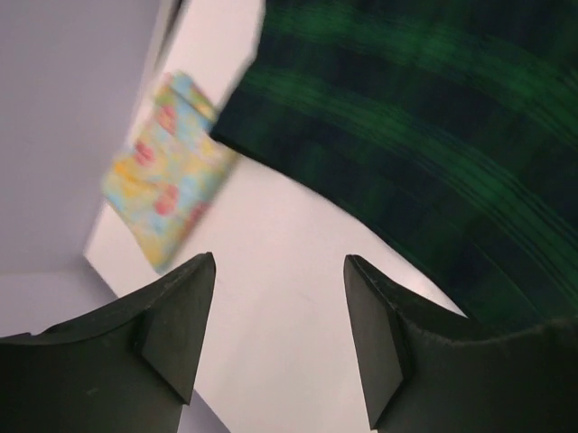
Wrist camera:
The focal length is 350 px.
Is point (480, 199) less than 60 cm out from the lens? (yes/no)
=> yes
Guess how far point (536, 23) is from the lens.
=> Point (536, 23) sits about 29.2 cm away.
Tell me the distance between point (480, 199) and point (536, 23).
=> Roughly 15.2 cm in a straight line.
